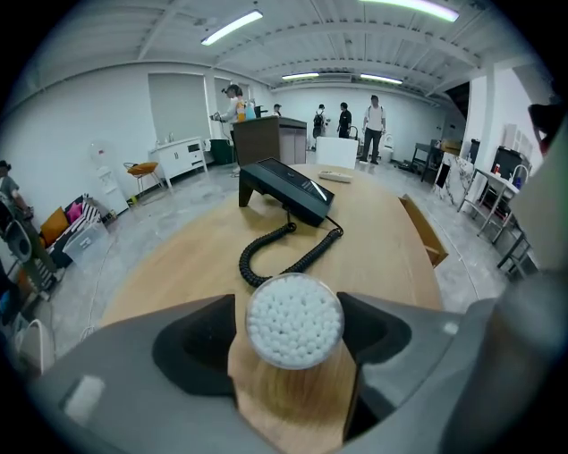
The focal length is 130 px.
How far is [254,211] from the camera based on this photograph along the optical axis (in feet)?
0.986

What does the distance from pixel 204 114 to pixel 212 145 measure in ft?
3.266

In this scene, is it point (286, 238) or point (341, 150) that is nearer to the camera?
point (286, 238)

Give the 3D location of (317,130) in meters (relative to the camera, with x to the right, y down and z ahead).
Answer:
(1.140, -3.376, 4.023)

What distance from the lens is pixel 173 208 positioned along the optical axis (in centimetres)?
134.9

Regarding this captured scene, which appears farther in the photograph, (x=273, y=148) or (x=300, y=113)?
(x=300, y=113)

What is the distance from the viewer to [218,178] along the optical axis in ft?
7.089

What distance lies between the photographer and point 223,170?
103.97 inches

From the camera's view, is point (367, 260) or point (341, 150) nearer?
point (367, 260)

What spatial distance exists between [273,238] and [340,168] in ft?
1.990

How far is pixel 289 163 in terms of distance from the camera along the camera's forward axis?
125.1 cm

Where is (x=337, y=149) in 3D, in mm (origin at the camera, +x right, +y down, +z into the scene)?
(943, -1369, 2096)

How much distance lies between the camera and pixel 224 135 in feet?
10.666

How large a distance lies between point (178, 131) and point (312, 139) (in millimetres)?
4380

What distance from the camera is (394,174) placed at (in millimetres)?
2329

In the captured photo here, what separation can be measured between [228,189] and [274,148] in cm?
93.1

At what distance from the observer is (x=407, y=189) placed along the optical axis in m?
1.640

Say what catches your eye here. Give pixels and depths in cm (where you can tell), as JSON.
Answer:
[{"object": "drawer", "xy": [422, 231]}, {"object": "black desk phone", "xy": [288, 189], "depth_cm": 24.8}]
